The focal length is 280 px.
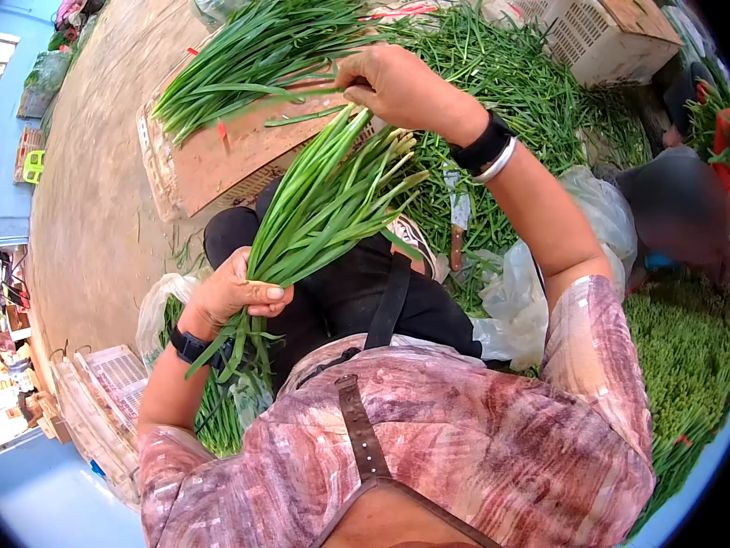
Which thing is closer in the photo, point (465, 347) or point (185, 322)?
point (185, 322)

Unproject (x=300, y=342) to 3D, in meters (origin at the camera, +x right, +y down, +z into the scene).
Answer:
(-0.112, 0.122, 0.479)

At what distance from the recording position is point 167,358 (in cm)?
24.7

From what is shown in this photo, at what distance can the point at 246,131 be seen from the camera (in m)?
0.403

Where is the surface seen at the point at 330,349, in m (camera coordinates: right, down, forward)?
(-0.045, 0.101, 0.362)

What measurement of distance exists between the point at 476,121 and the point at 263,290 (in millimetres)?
240

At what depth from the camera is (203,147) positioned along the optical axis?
1.373 ft

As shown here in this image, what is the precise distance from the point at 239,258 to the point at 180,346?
0.414 ft

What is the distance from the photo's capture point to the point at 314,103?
382mm

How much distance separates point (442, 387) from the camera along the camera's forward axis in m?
0.208

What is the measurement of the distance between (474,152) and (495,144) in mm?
19

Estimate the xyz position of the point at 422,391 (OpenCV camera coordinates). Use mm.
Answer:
(49, 99, 219)

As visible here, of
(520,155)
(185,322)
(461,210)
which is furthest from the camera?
(461,210)

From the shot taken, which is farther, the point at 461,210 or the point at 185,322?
the point at 461,210

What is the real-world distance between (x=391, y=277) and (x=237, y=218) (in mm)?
252

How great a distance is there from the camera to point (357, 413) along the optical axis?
0.214m

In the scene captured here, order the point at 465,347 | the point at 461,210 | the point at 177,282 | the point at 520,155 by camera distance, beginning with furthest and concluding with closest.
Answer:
the point at 461,210, the point at 177,282, the point at 465,347, the point at 520,155

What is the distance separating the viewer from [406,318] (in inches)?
14.67

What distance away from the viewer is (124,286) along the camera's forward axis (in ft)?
3.145

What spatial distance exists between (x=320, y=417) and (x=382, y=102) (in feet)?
0.884

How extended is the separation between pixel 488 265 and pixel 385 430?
0.632 meters

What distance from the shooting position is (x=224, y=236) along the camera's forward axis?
0.370 meters
